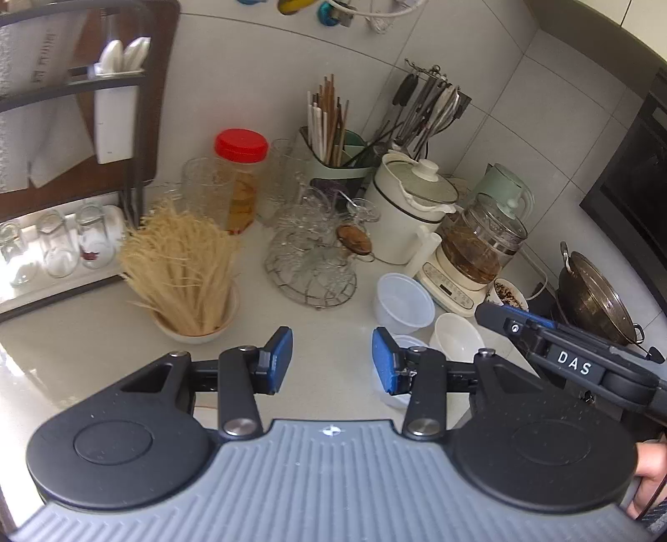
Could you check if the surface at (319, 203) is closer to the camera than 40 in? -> yep
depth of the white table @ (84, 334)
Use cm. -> about 30.4 cm
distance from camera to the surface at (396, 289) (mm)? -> about 556 mm
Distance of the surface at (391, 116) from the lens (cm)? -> about 66.5 cm
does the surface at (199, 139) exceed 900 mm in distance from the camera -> nope
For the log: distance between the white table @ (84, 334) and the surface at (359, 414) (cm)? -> about 39.0 cm
